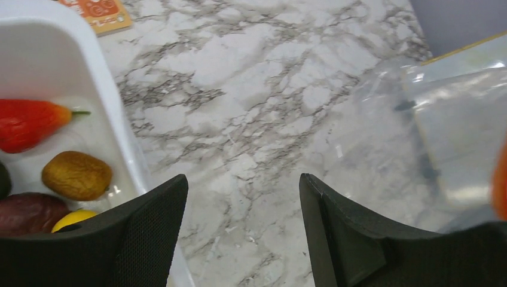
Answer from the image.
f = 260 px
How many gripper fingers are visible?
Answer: Two black gripper fingers are visible.
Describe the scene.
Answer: A black two-fingered gripper is over a white and grey marbled surface. On the left is a white bin holding produce-like items, including a red pepper-shaped one and a brown one. A blurry, clear plastic-looking object is on the right, and part of an orange item shows at the top left.
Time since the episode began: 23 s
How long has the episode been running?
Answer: 23 seconds.
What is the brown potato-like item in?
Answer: It is in the white container on the left.
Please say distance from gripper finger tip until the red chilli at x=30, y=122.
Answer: 26.6 cm
